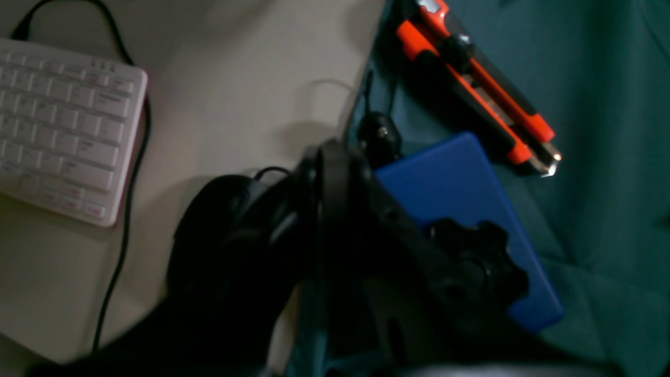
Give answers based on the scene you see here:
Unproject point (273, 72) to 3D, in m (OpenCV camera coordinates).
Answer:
(-0.048, -0.090, 0.241)

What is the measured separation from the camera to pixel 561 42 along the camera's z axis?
219 mm

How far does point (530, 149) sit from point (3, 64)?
0.402 m

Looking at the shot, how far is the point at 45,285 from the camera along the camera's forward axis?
243 mm

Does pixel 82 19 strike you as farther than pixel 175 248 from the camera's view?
Yes

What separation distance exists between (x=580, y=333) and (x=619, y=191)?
0.098 metres

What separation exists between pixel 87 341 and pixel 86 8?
0.917 ft

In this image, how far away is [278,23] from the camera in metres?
0.245

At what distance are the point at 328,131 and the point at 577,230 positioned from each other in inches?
7.21

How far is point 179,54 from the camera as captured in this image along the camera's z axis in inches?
9.89

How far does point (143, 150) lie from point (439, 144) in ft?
0.731

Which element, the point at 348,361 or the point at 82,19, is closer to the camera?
the point at 348,361

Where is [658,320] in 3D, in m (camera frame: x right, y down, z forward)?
(0.210, 0.086, 0.194)

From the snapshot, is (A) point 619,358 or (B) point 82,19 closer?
(A) point 619,358

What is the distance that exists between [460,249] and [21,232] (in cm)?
33.8

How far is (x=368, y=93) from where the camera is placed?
0.228 m

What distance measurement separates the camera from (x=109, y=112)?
0.753ft

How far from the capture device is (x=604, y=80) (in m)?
0.213

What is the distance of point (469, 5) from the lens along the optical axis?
229mm

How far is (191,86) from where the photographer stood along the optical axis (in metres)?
0.247

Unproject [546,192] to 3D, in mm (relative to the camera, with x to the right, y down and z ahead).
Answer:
(144, 3, 210)
